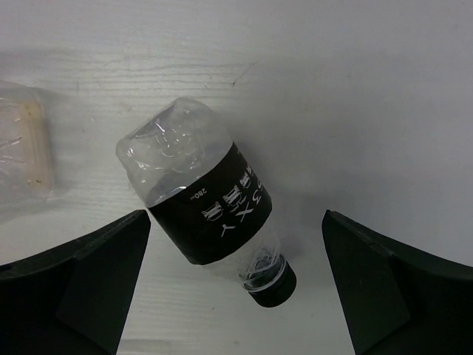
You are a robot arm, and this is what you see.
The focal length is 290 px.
[request] Left or right of the claw is the black-labelled bottle at (211, 210)? Tell me briefly.
[reply] Left, that's it.
[request] Estimate the camera's range to the black-labelled bottle at (211, 210). Tell me briefly.
[reply] Close to 14.0 cm.
